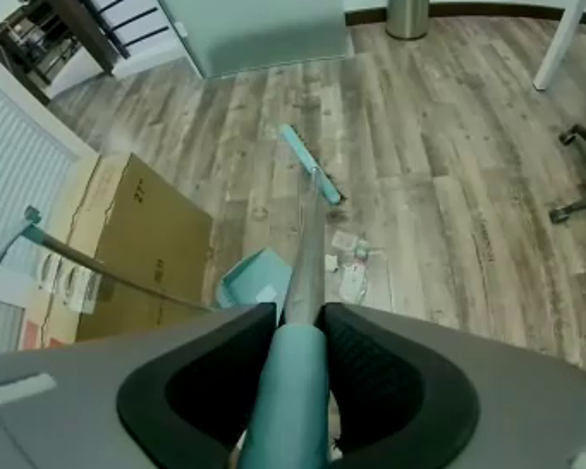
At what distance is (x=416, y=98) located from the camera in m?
0.943

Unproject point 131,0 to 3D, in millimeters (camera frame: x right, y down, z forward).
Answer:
(-1189, -1571, 1186)

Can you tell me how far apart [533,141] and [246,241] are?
1.192 m

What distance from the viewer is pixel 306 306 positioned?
114mm

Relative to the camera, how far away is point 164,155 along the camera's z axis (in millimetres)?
1197

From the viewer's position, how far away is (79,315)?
0.455 metres

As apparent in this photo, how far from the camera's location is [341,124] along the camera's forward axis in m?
0.995

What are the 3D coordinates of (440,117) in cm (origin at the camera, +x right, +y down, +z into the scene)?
(60.9, -45.7, 88.8)

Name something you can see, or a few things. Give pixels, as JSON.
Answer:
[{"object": "broom", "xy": [279, 450]}]

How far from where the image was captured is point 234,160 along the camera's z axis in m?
1.066

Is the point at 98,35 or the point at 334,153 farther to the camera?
the point at 98,35

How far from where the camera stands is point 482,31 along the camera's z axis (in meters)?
0.979

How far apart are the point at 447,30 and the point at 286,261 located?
1.540m

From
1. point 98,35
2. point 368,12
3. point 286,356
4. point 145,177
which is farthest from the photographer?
point 98,35

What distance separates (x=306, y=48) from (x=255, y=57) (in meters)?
0.296

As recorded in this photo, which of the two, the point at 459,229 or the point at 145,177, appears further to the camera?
the point at 459,229

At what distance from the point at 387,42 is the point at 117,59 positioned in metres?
2.194

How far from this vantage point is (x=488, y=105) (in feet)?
2.770
